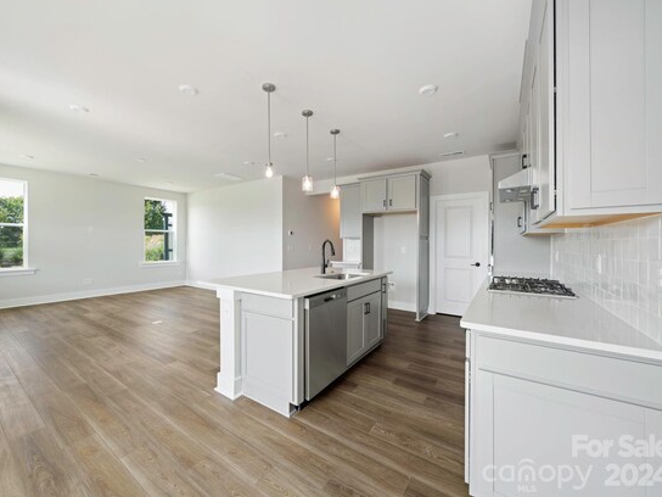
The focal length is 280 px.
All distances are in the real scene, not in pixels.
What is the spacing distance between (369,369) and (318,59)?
282 centimetres

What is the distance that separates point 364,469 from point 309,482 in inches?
12.7

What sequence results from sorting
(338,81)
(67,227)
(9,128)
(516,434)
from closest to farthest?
(516,434), (338,81), (9,128), (67,227)

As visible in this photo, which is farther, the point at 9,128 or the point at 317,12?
the point at 9,128

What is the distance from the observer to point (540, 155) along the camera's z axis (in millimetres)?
1515

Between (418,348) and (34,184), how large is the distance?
7.48 m

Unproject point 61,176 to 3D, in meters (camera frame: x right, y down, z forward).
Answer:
(-5.66, -1.51, 5.35)

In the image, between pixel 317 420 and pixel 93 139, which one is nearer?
pixel 317 420

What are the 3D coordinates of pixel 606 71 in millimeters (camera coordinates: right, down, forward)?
(991, -644, 1107)

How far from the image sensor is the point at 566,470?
1.20m

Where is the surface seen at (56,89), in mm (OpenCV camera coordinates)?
(-2607, -1502, 2409)

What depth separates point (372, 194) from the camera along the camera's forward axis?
5.00m

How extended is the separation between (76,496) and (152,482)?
13.7 inches

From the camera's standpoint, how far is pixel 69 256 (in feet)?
18.2

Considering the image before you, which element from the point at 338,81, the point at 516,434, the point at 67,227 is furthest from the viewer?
the point at 67,227

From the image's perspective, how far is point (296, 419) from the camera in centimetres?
202

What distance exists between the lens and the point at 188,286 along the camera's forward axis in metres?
7.60

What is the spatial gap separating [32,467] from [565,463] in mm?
2661

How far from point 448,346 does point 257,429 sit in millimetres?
2533

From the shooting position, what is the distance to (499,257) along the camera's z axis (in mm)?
3422

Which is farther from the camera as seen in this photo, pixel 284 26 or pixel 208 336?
pixel 208 336

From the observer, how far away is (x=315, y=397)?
2.30 m

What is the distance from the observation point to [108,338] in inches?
137
